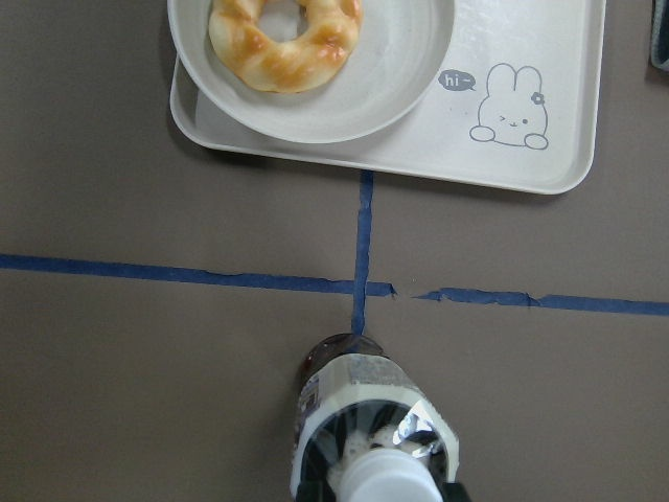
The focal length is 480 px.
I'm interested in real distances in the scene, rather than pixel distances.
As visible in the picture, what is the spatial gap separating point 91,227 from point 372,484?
289mm

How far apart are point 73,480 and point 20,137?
245 mm

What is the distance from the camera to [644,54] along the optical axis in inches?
14.79

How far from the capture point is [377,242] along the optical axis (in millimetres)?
355

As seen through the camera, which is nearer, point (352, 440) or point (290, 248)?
point (352, 440)

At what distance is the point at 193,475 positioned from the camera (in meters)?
0.338

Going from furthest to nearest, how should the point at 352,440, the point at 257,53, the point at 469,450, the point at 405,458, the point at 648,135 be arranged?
the point at 648,135 > the point at 469,450 > the point at 257,53 > the point at 352,440 > the point at 405,458

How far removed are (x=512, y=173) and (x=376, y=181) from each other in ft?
0.335

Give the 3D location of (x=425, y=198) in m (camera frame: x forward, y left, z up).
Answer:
(0.359, -0.067, 0.038)

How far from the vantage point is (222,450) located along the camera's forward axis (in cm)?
34.0

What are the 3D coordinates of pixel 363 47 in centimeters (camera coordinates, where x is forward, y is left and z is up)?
(35.7, -2.0, 14.9)

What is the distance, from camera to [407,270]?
13.96 inches

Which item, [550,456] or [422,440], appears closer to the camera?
[422,440]

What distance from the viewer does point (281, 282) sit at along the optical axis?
1.148 ft

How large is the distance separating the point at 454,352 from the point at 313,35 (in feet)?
0.805

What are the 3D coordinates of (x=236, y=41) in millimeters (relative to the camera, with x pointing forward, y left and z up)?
(326, 67, 141)

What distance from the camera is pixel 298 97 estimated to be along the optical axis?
35.0 cm

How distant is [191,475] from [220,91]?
26.9 centimetres

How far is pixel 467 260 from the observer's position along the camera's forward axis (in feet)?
1.173

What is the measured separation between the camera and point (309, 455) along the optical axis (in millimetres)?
175

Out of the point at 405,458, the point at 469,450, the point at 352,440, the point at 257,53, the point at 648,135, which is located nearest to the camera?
the point at 405,458

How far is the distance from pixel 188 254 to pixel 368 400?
21.3 cm
